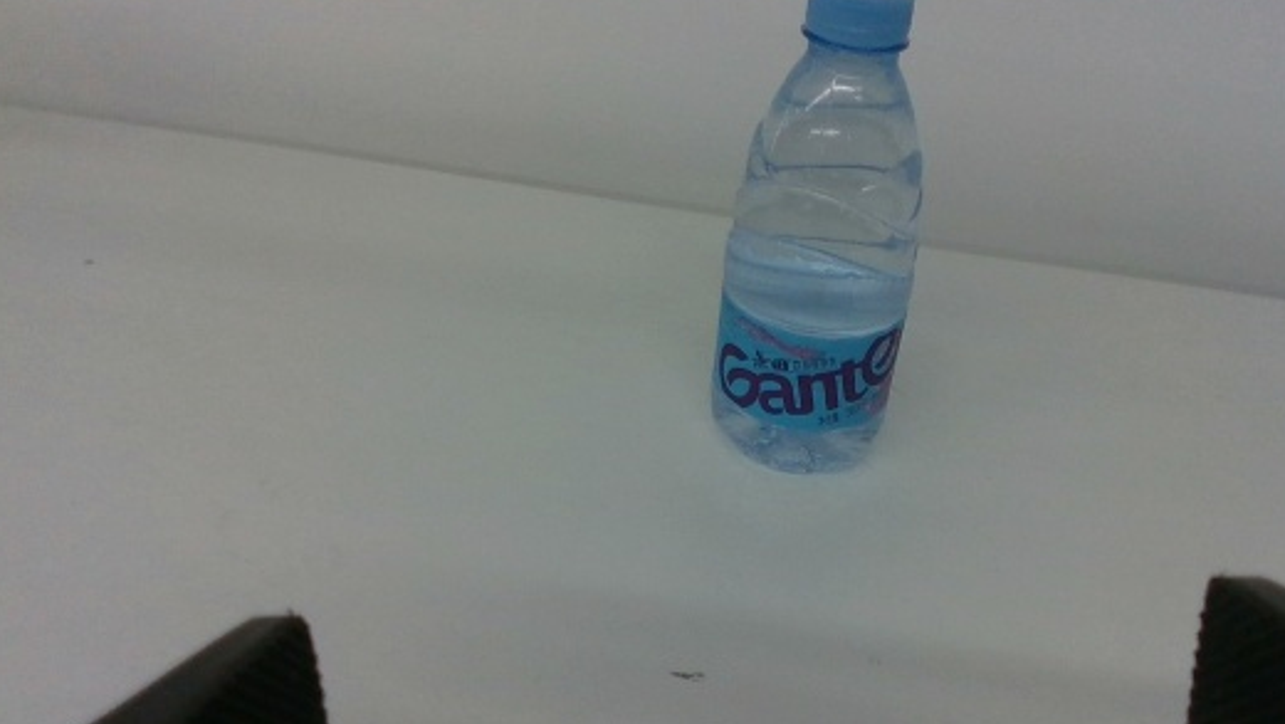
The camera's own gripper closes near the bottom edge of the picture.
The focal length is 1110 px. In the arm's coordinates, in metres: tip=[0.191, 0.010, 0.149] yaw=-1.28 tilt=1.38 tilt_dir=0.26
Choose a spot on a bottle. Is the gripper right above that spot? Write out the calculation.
Bottle: pixel (821, 248)
Spot straight below the gripper: below the image
Error right in the image ≈ 0.033 m
Error up in the image ≈ 0.234 m
Image right, in the arm's axes = (cos(yaw), sin(yaw)) = (cos(-1.28), sin(-1.28)) = (0.287, -0.958)
Image up, in the arm's axes = (-sin(yaw), cos(yaw)) = (0.958, 0.287)
Move = error right × image right + error up × image up = 0.033 × (0.287, -0.958) + 0.234 × (0.958, 0.287) = (0.234, 0.036) m
Goal = tip + move = (0.191, 0.010) + (0.234, 0.036) = (0.425, 0.046) m
Length of the move = √(0.234² + 0.036²) = 0.237 m
Lined up (within 0.02 m)? 0.237 ≥ 0.02, so no
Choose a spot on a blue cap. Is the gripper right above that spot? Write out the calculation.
Blue cap: pixel (858, 3)
Spot straight below the gripper: below the image
Error right in the image ≈ 0.029 m
Error up in the image ≈ 0.232 m
Image right, in the arm's axes = (cos(yaw), sin(yaw)) = (cos(-1.28), sin(-1.28)) = (0.287, -0.958)
Image up, in the arm's axes = (-sin(yaw), cos(yaw)) = (0.958, 0.287)
Move = error right × image right + error up × image up = 0.029 × (0.287, -0.958) + 0.232 × (0.958, 0.287) = (0.231, 0.039) m
Goal = tip + move = (0.191, 0.010) + (0.231, 0.039) = (0.422, 0.049) m
Length of the move = √(0.231² + 0.039²) = 0.234 m
Lined up (within 0.02 m)? 0.234 ≥ 0.02, so no
